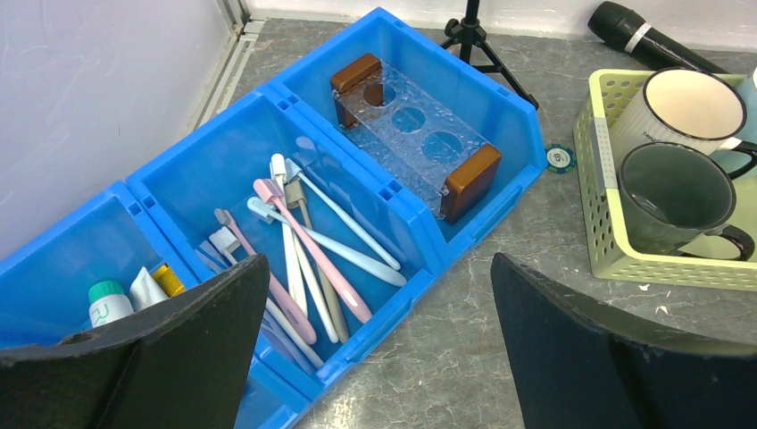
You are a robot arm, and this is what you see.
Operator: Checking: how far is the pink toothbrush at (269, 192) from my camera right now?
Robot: Close to 38 cm.
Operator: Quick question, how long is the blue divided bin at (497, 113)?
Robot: Maybe 25 cm.
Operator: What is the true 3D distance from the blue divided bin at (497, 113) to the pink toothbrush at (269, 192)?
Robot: It comes to 23 cm.
